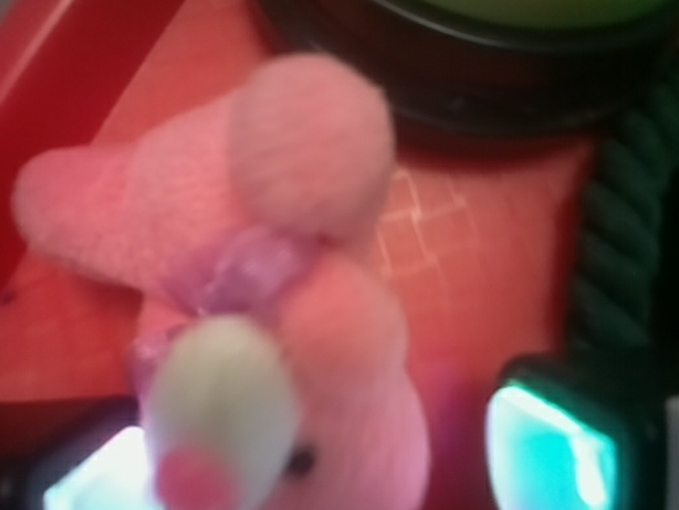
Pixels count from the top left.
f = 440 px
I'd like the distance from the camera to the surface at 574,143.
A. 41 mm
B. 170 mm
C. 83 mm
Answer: C
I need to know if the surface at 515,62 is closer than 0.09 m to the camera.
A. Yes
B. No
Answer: A
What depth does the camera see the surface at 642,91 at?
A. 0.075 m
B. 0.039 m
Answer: A
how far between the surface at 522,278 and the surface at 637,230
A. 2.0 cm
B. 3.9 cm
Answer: A
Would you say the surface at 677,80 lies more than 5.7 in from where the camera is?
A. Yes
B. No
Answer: B
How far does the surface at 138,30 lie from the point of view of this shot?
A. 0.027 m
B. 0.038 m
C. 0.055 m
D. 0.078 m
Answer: D
